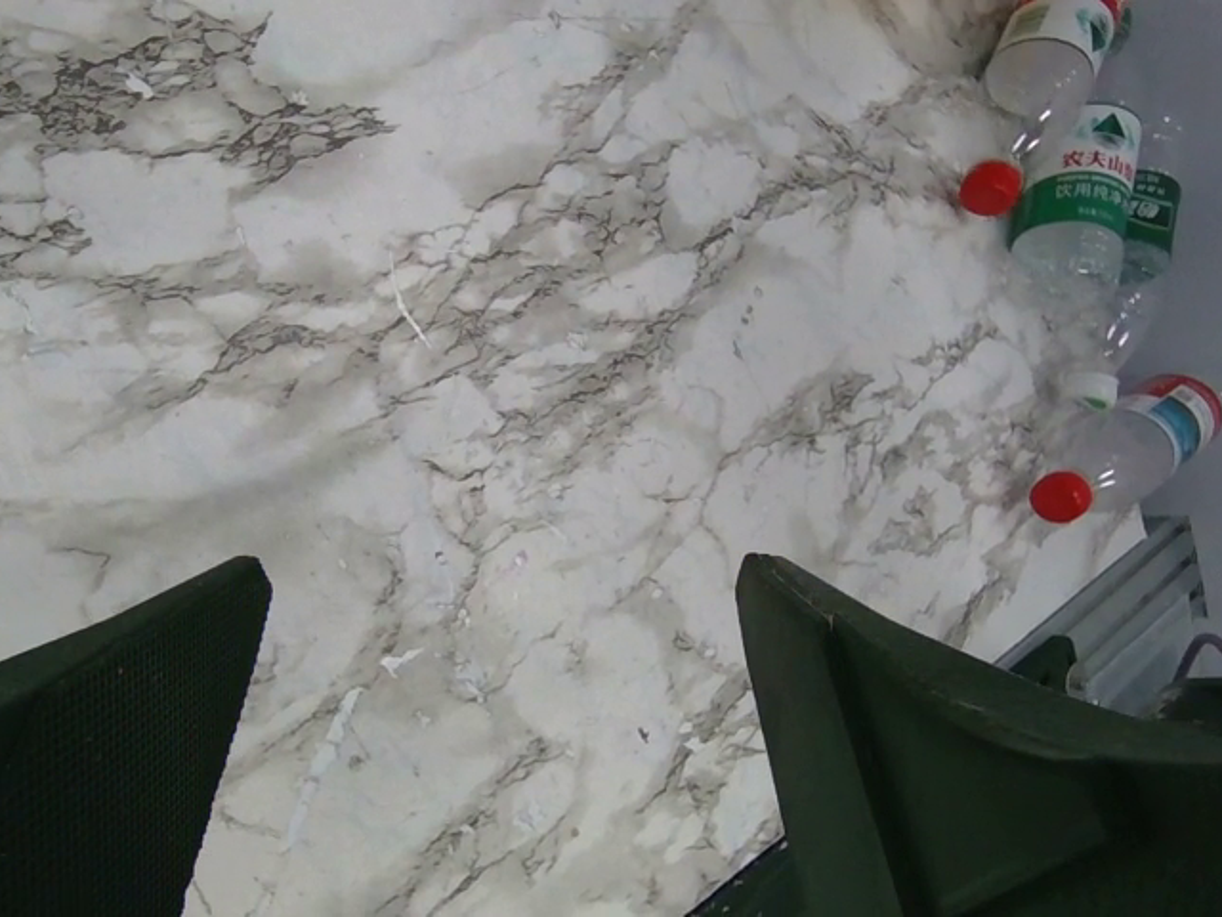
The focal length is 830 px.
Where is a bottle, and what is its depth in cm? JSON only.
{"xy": [1137, 440], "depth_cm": 56.1}
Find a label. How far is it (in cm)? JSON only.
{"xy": [1081, 176], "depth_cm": 52.5}
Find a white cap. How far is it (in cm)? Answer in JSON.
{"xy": [1087, 386], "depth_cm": 61.4}
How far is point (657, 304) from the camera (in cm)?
39.7
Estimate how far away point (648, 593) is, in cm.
38.8
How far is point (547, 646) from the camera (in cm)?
35.7
